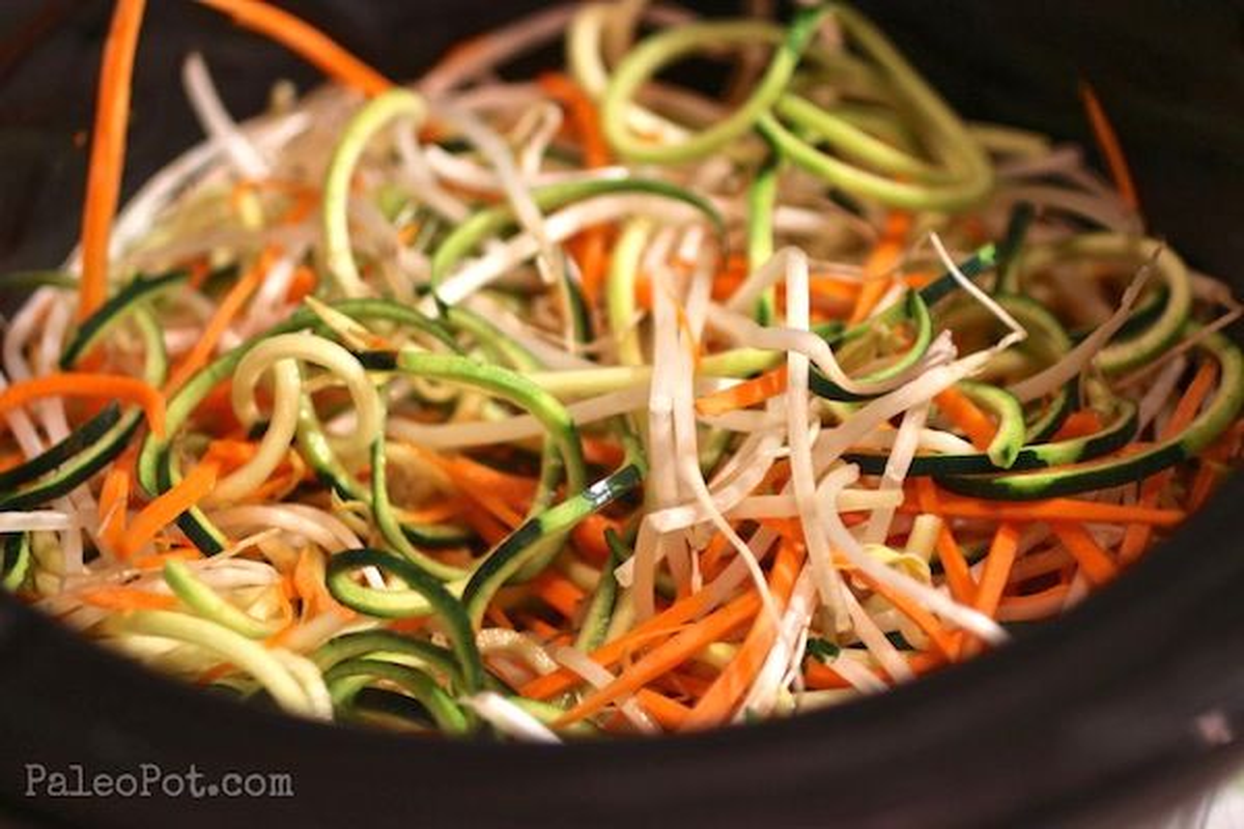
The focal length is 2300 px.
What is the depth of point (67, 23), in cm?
52.7
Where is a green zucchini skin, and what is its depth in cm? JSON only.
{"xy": [1133, 461], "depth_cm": 44.9}
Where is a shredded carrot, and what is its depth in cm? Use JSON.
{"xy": [1043, 510], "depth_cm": 45.0}
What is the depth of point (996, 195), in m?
0.55
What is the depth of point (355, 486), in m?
0.47
